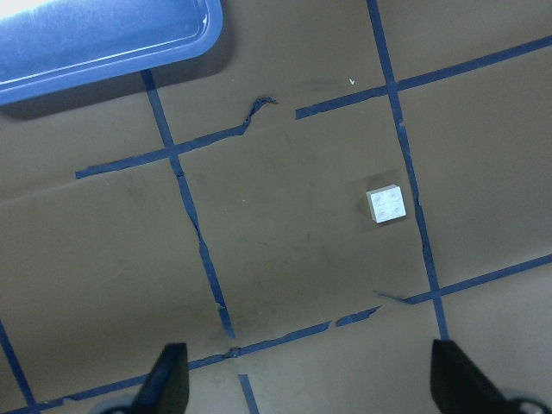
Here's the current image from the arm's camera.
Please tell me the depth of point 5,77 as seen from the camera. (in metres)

Looks like 0.393 metres.

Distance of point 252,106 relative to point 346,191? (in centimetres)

Just about 13.6 centimetres.

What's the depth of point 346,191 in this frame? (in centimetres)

Roughly 43.7 centimetres.

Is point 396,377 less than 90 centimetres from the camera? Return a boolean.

True

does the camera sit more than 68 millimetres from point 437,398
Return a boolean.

True

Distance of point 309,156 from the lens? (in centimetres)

Estimated at 42.8 centimetres.

